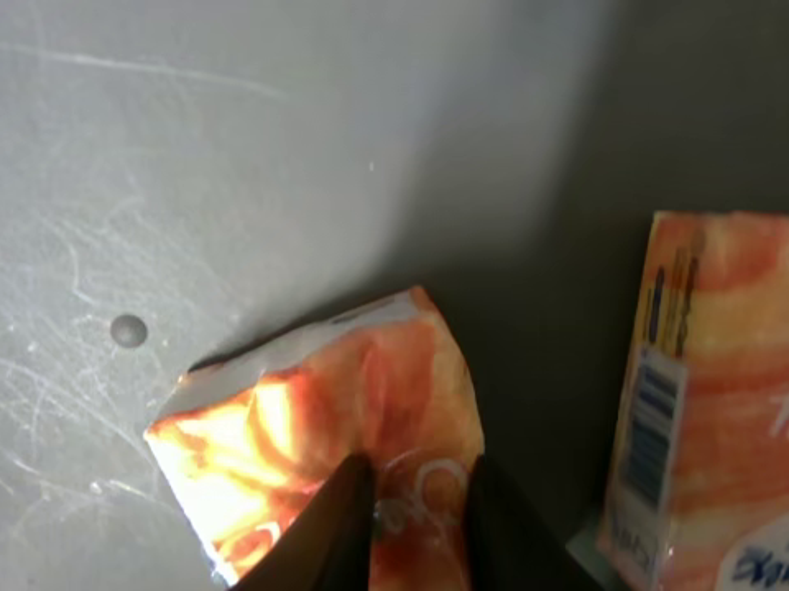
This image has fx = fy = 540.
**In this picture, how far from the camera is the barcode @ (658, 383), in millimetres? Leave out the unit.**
99

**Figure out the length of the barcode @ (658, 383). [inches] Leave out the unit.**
1.1

